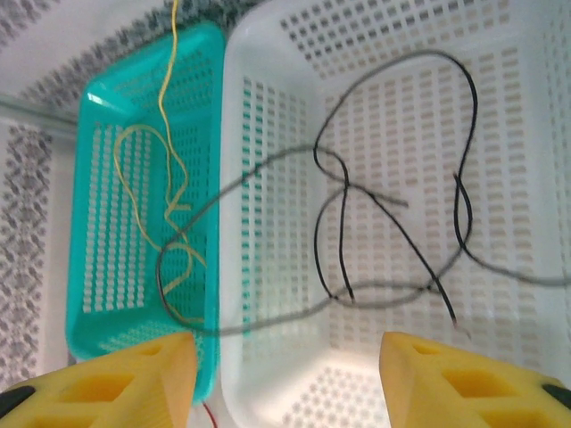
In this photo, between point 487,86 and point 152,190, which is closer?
point 487,86

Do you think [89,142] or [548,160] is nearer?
[548,160]

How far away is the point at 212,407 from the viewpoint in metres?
0.430

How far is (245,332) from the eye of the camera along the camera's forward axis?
0.959ft

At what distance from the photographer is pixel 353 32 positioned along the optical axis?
0.967ft

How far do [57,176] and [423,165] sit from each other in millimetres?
679

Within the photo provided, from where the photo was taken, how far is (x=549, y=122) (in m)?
0.243

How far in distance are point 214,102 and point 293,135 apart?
8.1 centimetres

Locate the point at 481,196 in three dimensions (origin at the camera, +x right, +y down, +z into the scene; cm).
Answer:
(15.4, -1.7, 27.5)

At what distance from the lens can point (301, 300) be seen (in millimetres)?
337

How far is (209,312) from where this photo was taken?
0.299 meters

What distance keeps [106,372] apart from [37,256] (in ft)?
2.350

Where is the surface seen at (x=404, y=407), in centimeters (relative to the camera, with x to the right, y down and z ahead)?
(2.6, 4.2, 7.7)

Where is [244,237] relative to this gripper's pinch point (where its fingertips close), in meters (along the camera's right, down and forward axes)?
(-0.036, -0.018, 0.207)

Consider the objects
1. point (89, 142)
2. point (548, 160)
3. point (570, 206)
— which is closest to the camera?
point (570, 206)

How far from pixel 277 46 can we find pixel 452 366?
308 millimetres

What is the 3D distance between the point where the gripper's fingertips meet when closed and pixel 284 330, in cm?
23.7

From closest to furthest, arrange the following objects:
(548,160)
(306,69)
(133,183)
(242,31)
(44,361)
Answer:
1. (548,160)
2. (242,31)
3. (306,69)
4. (133,183)
5. (44,361)

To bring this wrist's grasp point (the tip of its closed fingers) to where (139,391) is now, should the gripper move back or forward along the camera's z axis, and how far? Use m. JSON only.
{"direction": "back", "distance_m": 0.031}

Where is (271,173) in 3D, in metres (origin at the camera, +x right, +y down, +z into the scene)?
(-0.013, -0.041, 0.325)

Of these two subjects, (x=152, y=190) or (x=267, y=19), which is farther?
(x=152, y=190)

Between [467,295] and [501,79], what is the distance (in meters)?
0.172

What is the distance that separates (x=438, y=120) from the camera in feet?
0.975

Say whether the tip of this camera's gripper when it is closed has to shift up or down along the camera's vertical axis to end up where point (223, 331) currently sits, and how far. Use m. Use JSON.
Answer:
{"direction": "down", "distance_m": 0.057}

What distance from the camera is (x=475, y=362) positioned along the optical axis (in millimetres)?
72

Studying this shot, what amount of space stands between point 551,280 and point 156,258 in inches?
17.67

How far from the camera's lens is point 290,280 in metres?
0.331
